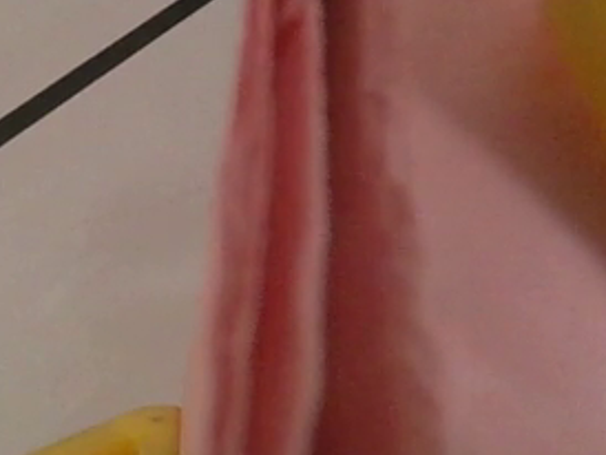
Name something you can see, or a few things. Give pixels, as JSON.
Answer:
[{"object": "pink paper box", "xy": [363, 40]}]

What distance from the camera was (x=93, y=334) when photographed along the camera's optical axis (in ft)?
0.404

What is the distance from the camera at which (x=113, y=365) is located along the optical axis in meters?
0.122

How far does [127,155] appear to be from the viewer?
13.8 cm

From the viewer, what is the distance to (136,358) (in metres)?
0.123

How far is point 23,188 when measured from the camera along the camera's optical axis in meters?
0.129

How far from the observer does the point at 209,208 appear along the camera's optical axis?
13.7cm

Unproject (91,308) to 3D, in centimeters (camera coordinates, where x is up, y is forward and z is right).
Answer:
(-1.2, 12.5, -3.0)

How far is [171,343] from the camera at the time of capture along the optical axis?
126 millimetres

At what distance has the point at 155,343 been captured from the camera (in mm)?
125
